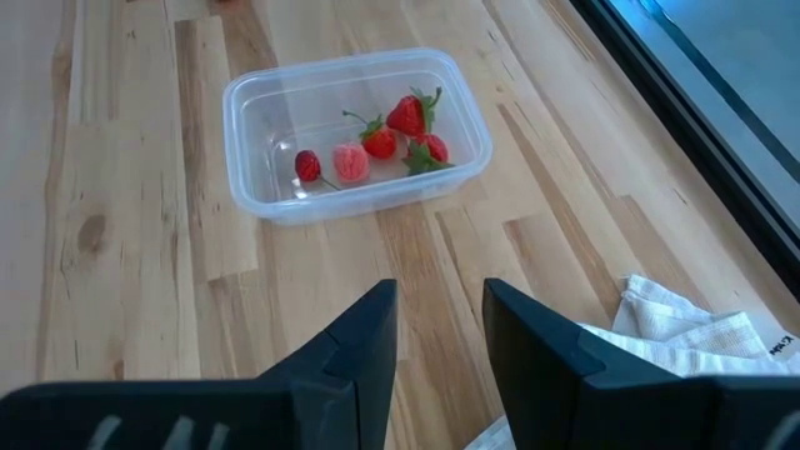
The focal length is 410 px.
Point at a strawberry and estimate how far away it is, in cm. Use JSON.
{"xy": [413, 116], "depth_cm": 33.2}
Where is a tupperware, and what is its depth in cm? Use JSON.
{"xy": [284, 101], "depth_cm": 31.3}
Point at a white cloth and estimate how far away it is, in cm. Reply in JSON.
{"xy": [698, 343], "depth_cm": 25.5}
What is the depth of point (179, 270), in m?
0.274
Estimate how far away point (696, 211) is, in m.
0.329
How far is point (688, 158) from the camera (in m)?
0.355
